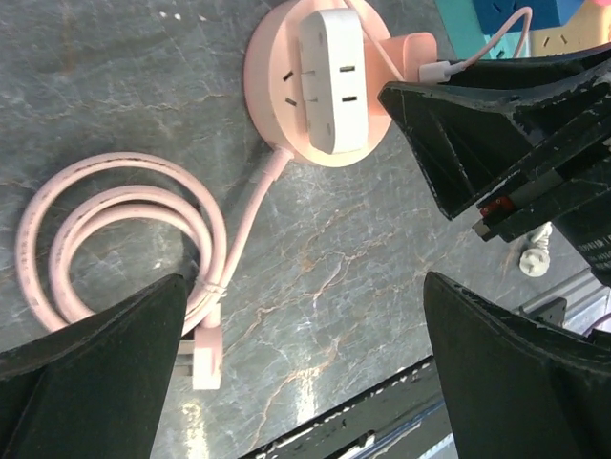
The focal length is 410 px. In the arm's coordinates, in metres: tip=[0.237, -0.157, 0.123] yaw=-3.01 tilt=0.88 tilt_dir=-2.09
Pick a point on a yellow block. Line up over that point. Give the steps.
Yellow block: pixel (600, 24)
Going straight down, the gripper lands at: (200, 234)
Offset right in the image ≈ 0.295 m
Offset up in the image ≈ 0.133 m
Image right, in the arm's axes = (cos(yaw), sin(yaw)) = (cos(-3.01), sin(-3.01)) = (-0.991, -0.131)
Image up, in the arm's axes = (-sin(yaw), cos(yaw)) = (0.131, -0.991)
Move = offset right * image right + offset up * image up = 0.295 * (-0.991, -0.131) + 0.133 * (0.131, -0.991) = (-0.275, -0.170) m
New position = tip + move = (0.237, -0.157) + (-0.275, -0.170) = (-0.038, -0.327) m
Length of the move = sqrt((-0.275)^2 + (-0.170)^2) = 0.323 m
Already lined up (within 0.02 m)? 0.323 >= 0.02, so no
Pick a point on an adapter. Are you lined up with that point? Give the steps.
Adapter: pixel (330, 33)
Going straight down, the gripper lands at: (200, 234)
Offset right in the image ≈ 0.039 m
Offset up in the image ≈ 0.094 m
Image right, in the arm's axes = (cos(yaw), sin(yaw)) = (cos(-3.01), sin(-3.01)) = (-0.991, -0.131)
Image up, in the arm's axes = (-sin(yaw), cos(yaw)) = (0.131, -0.991)
Move = offset right * image right + offset up * image up = 0.039 * (-0.991, -0.131) + 0.094 * (0.131, -0.991) = (-0.026, -0.098) m
New position = tip + move = (0.237, -0.157) + (-0.026, -0.098) = (0.211, -0.255) m
Length of the move = sqrt((-0.026)^2 + (-0.098)^2) = 0.101 m
Lined up (within 0.02 m)? 0.101 >= 0.02, so no
